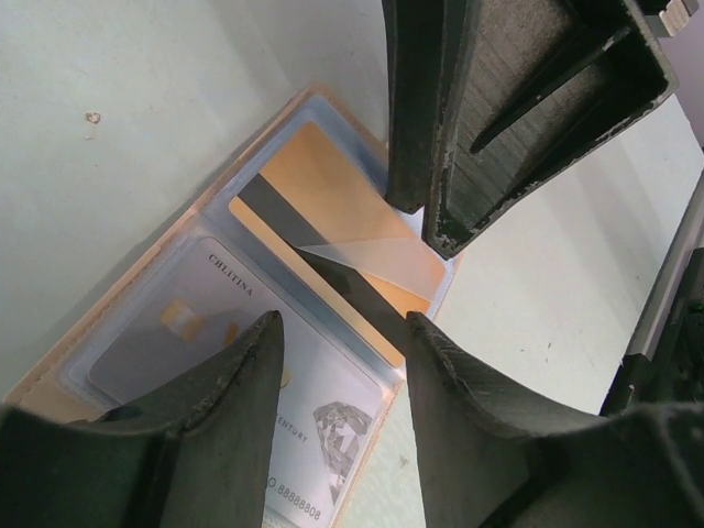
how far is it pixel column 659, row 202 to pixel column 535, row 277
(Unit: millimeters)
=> 212
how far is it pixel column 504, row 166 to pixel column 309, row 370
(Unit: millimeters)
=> 94
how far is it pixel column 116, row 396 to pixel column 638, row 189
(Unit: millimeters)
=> 393
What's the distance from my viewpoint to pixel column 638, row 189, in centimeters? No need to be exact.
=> 37
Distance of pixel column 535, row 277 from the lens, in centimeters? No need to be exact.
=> 26
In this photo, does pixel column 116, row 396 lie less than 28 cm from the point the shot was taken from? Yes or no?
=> Yes
